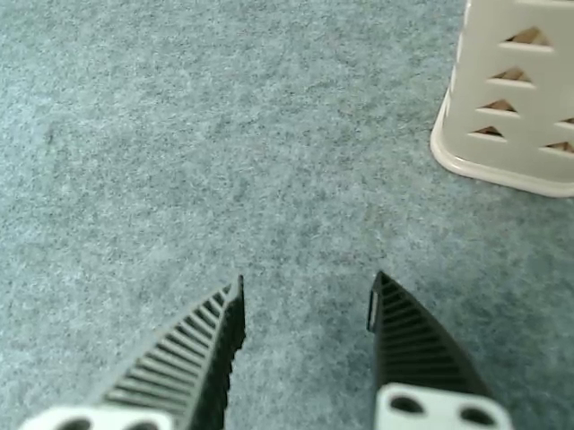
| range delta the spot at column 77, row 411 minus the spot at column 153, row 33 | -140 millimeters |
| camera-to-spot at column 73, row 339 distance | 167 millimeters |
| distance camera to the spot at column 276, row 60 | 195 millimeters |
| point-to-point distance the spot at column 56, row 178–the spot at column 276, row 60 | 119 millimeters |
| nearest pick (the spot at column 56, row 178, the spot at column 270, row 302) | the spot at column 270, row 302 |
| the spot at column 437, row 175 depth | 164 millimeters |
